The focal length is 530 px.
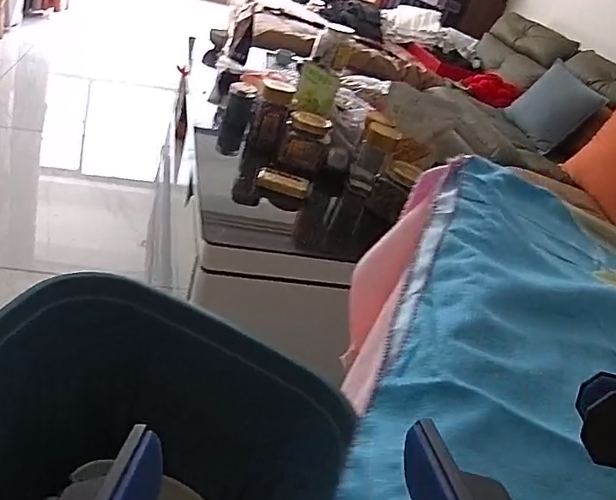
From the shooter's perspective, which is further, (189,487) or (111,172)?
(111,172)

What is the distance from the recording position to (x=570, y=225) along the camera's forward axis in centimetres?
42.4

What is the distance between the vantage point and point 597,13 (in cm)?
245.2

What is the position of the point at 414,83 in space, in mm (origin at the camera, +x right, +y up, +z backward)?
(508, 794, -2390)

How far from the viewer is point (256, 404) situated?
0.876ft

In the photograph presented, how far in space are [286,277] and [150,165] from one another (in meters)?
1.099

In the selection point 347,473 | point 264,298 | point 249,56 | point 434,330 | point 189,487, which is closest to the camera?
point 347,473

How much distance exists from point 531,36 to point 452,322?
294.0 centimetres

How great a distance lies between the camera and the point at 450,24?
10.967ft

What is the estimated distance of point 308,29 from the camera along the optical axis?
2.284 m

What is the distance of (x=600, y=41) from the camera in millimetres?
2418

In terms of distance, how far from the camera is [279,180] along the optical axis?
98.3 centimetres

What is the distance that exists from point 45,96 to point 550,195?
7.059 feet

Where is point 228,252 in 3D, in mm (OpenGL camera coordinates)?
(-122, -3, -811)

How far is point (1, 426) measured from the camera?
22.5 cm

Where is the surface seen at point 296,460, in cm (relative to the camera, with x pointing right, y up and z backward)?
(-0.5, -11.0, -26.3)

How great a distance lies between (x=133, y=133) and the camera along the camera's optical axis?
192.6 centimetres

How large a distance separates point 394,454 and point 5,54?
2867 mm

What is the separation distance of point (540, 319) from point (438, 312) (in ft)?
0.215

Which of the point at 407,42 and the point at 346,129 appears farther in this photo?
the point at 407,42

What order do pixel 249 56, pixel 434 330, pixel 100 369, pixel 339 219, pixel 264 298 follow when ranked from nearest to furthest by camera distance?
pixel 434 330 → pixel 100 369 → pixel 264 298 → pixel 339 219 → pixel 249 56

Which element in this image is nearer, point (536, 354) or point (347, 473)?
point (347, 473)

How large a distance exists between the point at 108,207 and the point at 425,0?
108.85 inches
